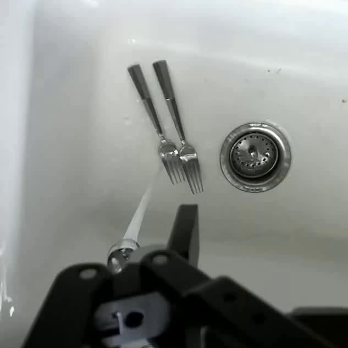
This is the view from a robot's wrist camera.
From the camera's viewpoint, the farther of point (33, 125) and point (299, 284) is point (299, 284).
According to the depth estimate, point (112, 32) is 58cm from the camera.
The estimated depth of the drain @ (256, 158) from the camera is 64cm.
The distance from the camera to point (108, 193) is 65cm.
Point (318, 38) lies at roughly 56cm from the camera.
